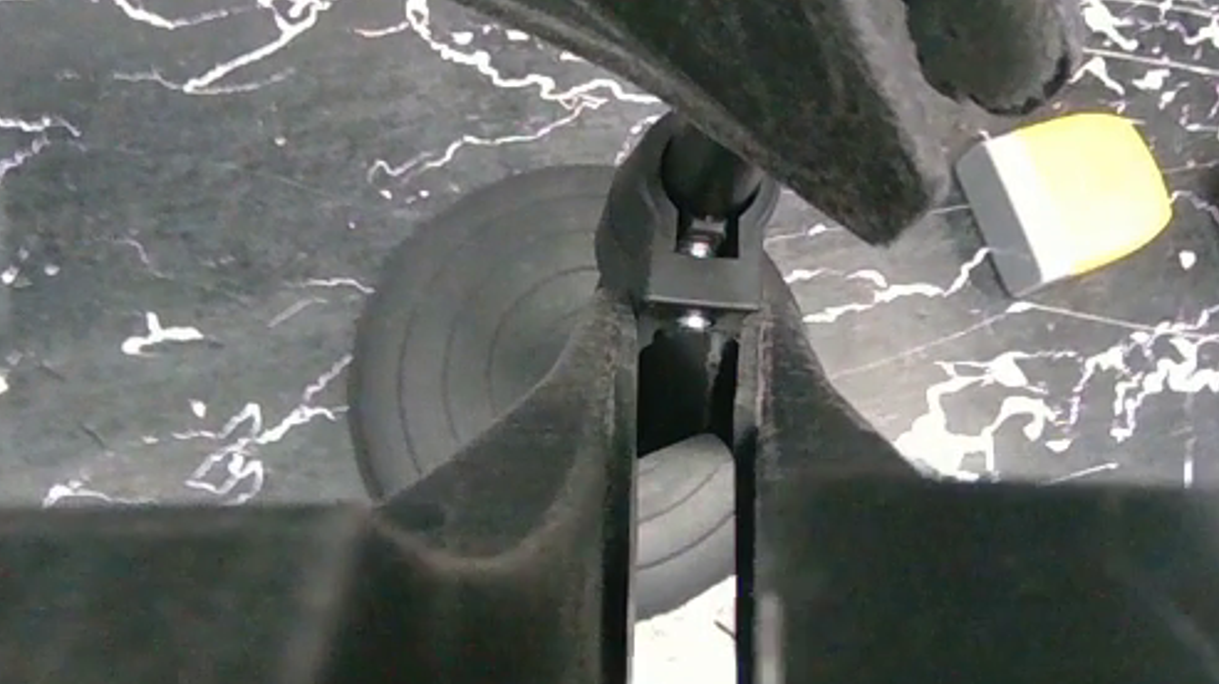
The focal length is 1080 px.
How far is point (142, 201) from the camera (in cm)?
25.7
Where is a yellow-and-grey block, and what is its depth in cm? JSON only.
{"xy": [1064, 187], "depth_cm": 29.9}
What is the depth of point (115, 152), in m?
0.259
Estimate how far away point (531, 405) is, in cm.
10.2
